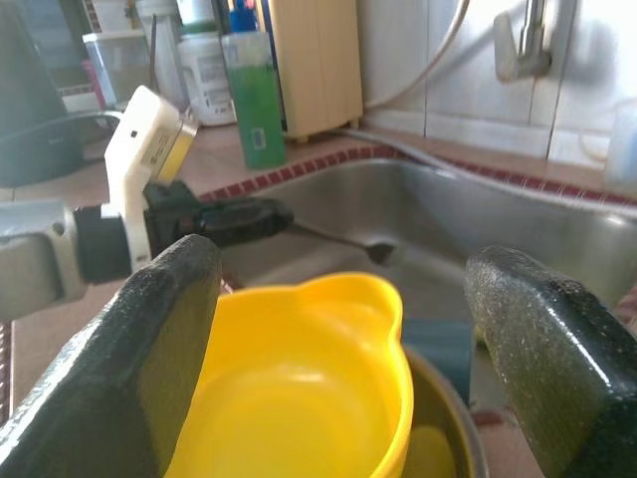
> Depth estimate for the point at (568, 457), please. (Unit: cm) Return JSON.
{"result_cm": 6.5}
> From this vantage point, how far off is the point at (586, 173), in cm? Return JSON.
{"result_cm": 41.9}
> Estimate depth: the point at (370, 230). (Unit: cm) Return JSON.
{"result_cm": 60.0}
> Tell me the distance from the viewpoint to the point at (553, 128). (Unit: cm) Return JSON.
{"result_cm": 45.6}
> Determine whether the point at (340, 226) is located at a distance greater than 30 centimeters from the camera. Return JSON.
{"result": true}
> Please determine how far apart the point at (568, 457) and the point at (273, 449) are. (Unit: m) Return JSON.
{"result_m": 0.124}
